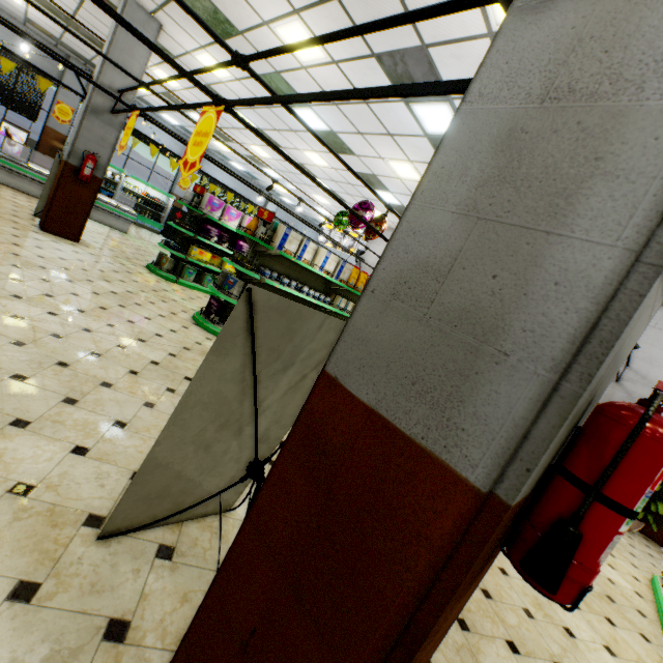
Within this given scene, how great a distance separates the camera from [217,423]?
5.90ft

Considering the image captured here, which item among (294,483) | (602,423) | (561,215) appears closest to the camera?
(561,215)

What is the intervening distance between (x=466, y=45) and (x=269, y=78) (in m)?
4.57

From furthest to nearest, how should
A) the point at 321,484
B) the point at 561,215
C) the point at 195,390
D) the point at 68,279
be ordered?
the point at 68,279 > the point at 195,390 > the point at 321,484 > the point at 561,215

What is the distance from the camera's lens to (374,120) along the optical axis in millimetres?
6465

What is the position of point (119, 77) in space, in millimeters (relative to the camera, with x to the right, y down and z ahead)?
(-4394, -5274, 6875)

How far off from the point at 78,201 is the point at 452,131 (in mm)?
8917

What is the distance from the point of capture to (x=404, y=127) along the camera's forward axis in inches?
244

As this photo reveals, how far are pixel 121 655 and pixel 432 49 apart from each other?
19.9 feet

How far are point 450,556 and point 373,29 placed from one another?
271cm

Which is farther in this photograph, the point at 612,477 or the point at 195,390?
the point at 195,390

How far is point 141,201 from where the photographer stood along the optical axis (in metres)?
16.2

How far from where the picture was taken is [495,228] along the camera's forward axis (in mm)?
885

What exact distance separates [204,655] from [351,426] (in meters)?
1.07

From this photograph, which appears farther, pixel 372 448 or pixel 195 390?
pixel 195 390

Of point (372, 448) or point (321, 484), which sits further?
point (321, 484)

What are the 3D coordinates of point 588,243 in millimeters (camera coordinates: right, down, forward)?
(578, -196, 744)

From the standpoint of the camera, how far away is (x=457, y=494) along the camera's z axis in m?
0.80

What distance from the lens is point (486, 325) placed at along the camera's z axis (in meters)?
0.85

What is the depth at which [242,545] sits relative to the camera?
1227mm

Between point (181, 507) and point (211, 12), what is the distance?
25.0 feet

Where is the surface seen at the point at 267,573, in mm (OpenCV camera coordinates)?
(-216, 819, 1123)

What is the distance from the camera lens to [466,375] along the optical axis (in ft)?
2.79
